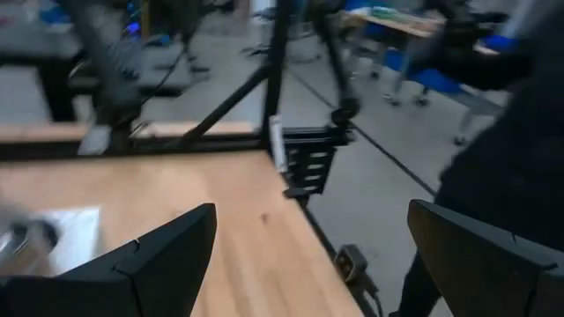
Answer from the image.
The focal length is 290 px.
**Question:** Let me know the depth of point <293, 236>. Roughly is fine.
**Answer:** 22 inches

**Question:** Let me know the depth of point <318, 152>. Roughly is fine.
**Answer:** 34 inches

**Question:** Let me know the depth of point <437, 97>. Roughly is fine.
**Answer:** 171 inches

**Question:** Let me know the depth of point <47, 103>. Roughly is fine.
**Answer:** 34 inches

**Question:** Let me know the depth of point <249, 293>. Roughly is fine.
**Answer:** 17 inches

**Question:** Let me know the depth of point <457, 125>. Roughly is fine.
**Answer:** 145 inches

